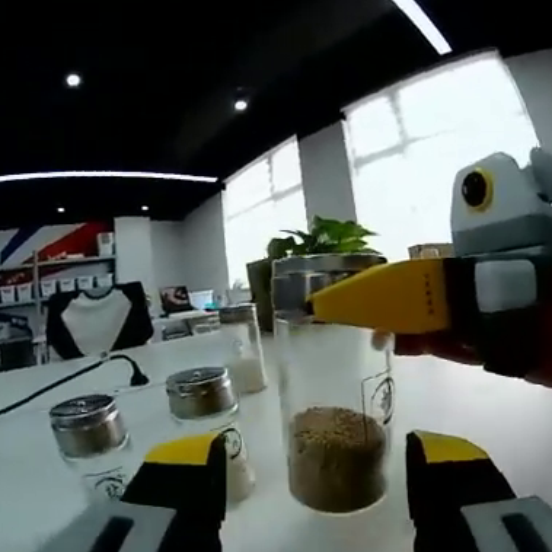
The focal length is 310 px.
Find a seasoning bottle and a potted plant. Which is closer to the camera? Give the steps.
Seasoning bottle: pixel (335, 379), depth ≈ 11.8 cm
Potted plant: pixel (329, 236), depth ≈ 98.3 cm
Comparison: 11.8 < 98.3
Answer: seasoning bottle
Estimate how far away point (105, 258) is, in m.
3.970
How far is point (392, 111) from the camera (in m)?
2.355
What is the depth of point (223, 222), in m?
4.244
